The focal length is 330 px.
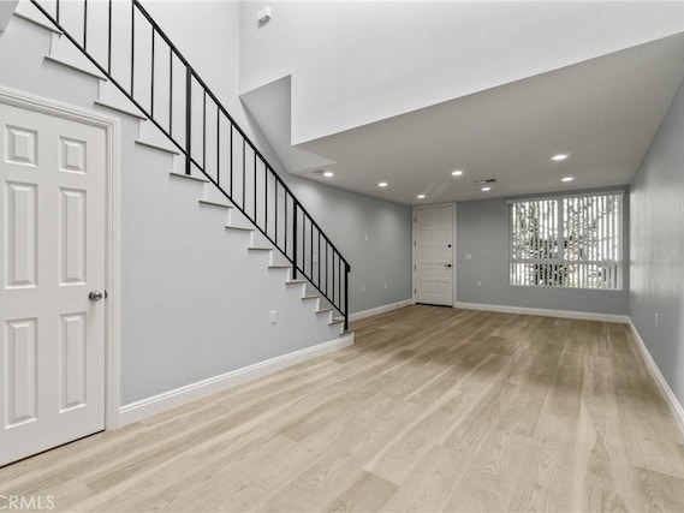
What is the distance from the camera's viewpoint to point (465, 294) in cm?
730

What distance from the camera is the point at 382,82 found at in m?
2.99

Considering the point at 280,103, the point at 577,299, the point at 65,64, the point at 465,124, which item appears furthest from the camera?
the point at 577,299

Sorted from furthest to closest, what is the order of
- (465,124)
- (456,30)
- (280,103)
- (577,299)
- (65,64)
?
(577,299) → (280,103) → (465,124) → (456,30) → (65,64)

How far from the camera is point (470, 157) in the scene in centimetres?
414

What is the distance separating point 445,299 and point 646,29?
599 cm

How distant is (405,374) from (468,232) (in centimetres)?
479

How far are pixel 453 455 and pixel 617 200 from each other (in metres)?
5.98

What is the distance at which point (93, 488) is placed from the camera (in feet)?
5.31

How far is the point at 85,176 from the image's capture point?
2019 mm

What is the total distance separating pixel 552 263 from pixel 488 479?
5.72 metres

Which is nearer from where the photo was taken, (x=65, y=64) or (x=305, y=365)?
(x=65, y=64)

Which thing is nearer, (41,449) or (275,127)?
(41,449)

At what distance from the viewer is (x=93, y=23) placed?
3.06 m

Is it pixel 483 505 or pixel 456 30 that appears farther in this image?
pixel 456 30

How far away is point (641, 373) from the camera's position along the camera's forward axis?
3449 millimetres

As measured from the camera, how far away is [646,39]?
6.55 ft

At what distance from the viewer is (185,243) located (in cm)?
252

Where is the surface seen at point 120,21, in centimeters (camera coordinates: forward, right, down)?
(324, -222, -236)

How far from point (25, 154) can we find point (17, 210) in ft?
1.05

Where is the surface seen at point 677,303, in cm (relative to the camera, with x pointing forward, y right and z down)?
(259, 247, 35)

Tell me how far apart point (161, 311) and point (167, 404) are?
705mm

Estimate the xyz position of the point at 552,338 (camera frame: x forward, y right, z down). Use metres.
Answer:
(4.81, 2.93, 1.14)
